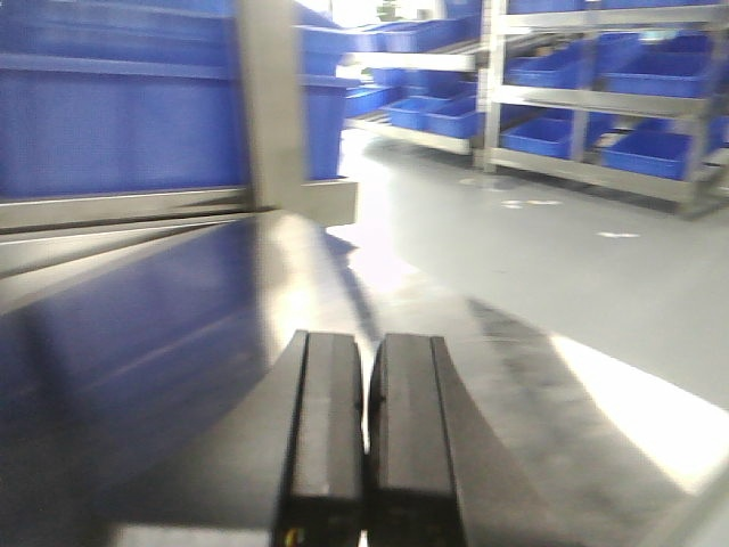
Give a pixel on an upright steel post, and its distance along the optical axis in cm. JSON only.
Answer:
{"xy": [268, 103], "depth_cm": 65.5}

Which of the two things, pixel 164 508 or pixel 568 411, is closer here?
pixel 164 508

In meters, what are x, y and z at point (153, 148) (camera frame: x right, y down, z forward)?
(-0.230, -0.116, 0.656)

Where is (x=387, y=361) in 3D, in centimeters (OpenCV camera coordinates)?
(0.7, 2.0, 10.2)

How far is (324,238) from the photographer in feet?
2.082

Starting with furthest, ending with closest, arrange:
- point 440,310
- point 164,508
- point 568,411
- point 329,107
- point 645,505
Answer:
point 329,107 → point 440,310 → point 568,411 → point 645,505 → point 164,508

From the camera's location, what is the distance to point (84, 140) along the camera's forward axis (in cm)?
64.9

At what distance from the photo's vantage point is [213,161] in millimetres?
663

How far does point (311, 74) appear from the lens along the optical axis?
721 mm

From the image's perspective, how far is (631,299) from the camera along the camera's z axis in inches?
76.97

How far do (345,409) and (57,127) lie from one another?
0.653 m

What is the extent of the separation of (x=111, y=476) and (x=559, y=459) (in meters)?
0.224

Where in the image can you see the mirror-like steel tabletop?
(138,343)

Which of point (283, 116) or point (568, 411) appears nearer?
point (568, 411)

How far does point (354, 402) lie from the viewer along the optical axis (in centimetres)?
9.3

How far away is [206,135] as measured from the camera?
658mm

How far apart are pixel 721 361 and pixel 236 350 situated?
160.4 cm

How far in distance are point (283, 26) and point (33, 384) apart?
474mm

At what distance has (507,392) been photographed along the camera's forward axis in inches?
13.20
